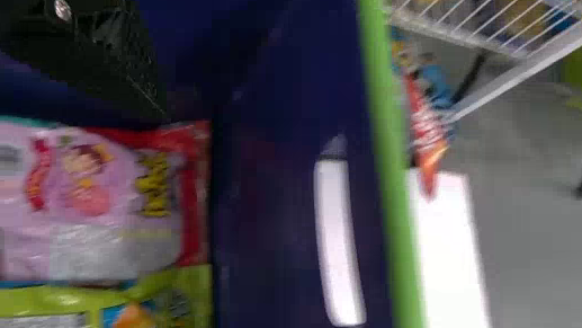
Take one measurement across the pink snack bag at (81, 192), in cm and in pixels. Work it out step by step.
Actual span ≈ 13.0 cm
Endpoints: (81, 129), (81, 280)
Apparent span = 280 − 129 = 151 px
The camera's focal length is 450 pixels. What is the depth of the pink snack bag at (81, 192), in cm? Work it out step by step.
Distance from the camera = focal length × actual span / apparent span = 450 × 13.0 / 151 = 38.7 cm
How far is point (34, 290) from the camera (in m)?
0.34
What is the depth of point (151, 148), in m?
0.42
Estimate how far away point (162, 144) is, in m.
0.43
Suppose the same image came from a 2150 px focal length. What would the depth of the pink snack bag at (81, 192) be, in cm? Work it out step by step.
Distance from the camera = focal length × actual span / apparent span = 2150 × 13.0 / 151 = 185.1 cm
